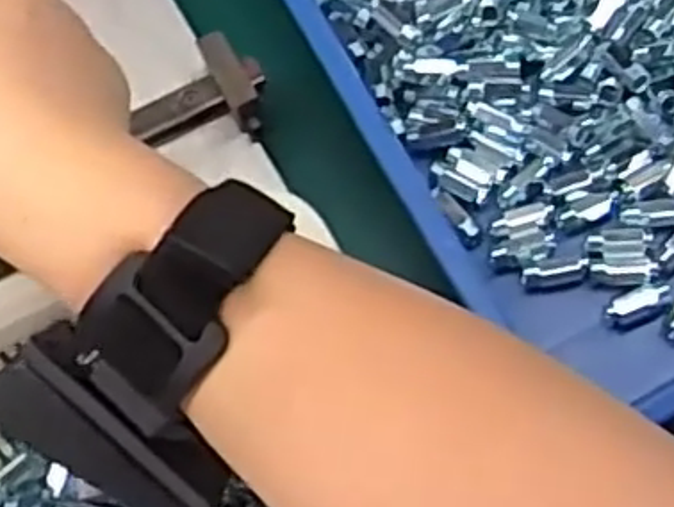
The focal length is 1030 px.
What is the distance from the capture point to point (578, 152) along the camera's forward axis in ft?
1.432

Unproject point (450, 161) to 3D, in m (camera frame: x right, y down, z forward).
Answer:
(0.049, -0.040, 0.442)

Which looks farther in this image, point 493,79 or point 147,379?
point 493,79

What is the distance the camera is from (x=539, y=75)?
456 mm

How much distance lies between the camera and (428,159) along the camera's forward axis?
1.463ft

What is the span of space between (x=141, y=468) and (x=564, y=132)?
231mm

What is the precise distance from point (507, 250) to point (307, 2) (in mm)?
148

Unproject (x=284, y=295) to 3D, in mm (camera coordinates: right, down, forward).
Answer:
(-13, 10, 273)

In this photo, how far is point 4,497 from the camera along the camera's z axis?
39.8 centimetres

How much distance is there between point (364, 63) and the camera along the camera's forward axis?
457mm

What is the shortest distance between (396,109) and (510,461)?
22.2cm

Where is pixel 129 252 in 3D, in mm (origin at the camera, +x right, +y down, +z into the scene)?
(-52, -1, 272)

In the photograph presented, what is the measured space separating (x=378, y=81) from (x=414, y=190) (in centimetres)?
7.1

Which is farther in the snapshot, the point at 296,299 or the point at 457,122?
the point at 457,122

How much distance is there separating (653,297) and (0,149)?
25.0cm

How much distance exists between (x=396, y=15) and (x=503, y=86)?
0.059 metres

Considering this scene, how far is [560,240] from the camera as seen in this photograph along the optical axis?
16.58 inches

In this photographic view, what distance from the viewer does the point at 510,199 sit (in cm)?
43.0

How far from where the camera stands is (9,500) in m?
0.398

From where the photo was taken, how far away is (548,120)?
0.446m
